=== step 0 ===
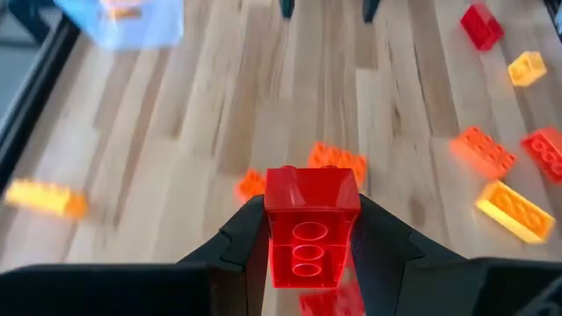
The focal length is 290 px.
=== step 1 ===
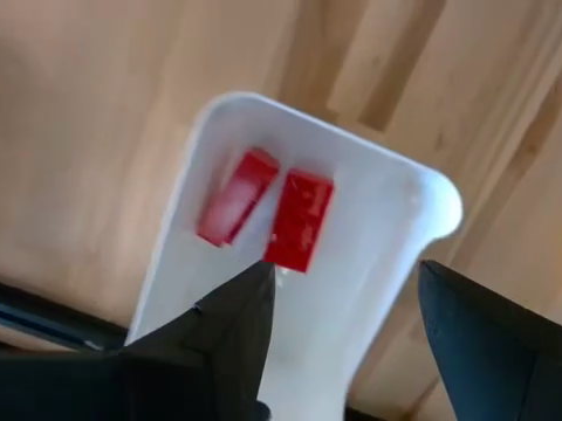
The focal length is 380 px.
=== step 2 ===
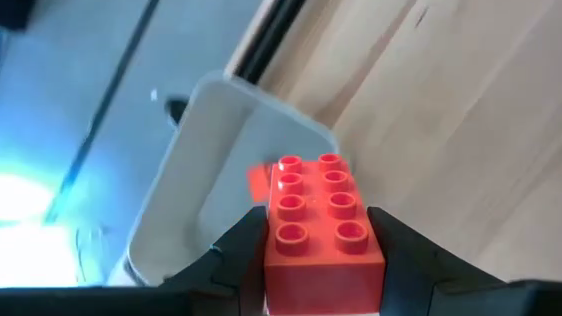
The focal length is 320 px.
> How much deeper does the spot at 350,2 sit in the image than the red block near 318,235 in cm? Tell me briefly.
That's about 21.3cm.
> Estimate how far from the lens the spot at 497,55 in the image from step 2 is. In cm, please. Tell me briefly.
24.8cm from the camera.
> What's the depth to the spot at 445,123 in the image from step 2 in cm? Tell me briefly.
Looks like 26.2cm.
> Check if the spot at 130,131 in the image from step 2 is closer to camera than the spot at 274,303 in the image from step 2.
No
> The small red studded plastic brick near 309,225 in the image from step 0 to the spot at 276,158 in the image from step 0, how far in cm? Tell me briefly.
Just about 25.3cm.
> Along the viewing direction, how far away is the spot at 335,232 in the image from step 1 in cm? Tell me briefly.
I'd estimate 27.7cm.
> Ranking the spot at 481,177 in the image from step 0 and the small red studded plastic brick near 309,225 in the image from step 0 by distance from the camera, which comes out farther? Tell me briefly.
That would be the spot at 481,177 in the image from step 0.
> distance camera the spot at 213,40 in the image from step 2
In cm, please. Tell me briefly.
Looks like 145.4cm.
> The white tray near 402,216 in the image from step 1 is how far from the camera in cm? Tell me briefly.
Its depth is about 26.8cm.
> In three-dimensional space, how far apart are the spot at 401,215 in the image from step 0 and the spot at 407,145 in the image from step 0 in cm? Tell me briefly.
Roughly 9.1cm.
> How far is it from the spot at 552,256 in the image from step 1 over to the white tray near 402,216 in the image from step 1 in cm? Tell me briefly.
About 12.3cm, straight-line.
